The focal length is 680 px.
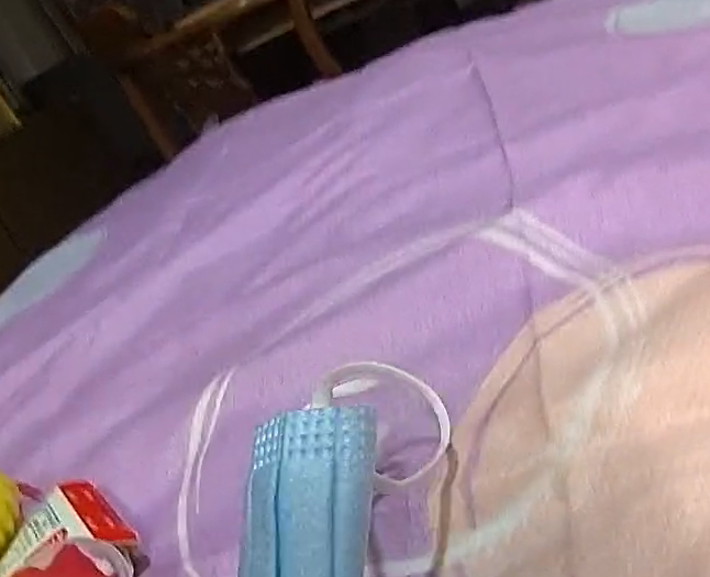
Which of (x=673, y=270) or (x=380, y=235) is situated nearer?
(x=673, y=270)

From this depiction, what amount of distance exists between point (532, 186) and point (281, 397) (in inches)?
5.36

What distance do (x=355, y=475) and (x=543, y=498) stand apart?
0.182 feet

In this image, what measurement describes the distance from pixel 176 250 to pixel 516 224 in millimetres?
260

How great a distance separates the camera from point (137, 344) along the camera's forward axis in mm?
327

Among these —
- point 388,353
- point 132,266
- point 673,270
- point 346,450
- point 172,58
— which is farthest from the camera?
point 172,58

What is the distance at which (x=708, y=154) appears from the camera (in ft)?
0.770

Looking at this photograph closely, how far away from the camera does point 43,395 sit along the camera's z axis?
33.3 cm

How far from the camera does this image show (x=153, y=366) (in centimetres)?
29.3

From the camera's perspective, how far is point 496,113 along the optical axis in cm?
36.8

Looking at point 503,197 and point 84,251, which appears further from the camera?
point 84,251

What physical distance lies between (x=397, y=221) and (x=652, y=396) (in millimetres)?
164

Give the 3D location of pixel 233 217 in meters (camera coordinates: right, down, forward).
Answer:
(-0.073, -0.045, 0.408)

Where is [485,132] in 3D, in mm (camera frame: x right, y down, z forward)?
(70, -86, 355)

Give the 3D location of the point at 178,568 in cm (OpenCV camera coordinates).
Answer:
(-5.0, 7.9, 17.6)

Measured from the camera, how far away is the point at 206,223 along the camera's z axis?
0.451 meters

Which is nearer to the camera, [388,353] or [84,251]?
[388,353]

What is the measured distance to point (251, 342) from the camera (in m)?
0.261

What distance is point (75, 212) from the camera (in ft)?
3.752

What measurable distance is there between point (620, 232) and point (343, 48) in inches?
98.43

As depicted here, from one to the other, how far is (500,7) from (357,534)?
1.944m

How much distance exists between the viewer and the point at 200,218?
18.47 inches

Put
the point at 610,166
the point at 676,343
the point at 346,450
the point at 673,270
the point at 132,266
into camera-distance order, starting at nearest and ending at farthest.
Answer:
the point at 346,450 → the point at 676,343 → the point at 673,270 → the point at 610,166 → the point at 132,266
